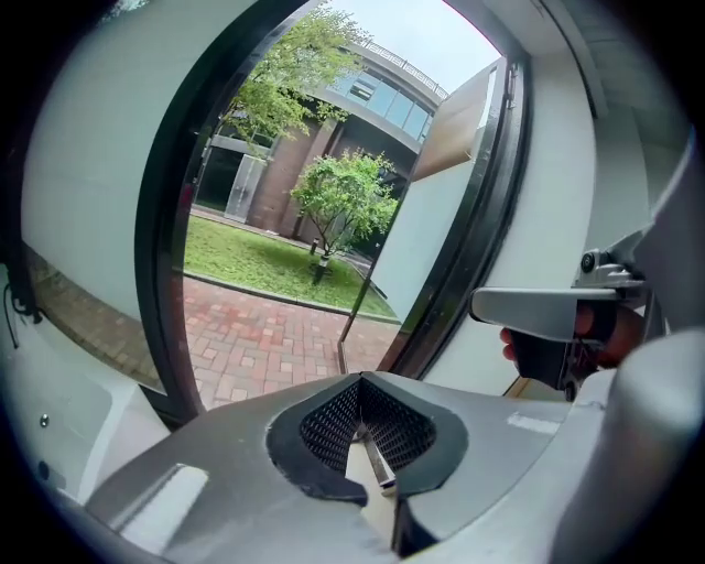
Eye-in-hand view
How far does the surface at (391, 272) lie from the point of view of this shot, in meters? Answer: Roughly 1.01 m.
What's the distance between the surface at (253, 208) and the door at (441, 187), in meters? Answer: Roughly 6.77 m.
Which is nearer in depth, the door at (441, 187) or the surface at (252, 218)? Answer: The door at (441, 187).
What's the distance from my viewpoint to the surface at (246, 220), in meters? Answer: Roughly 5.48 m.
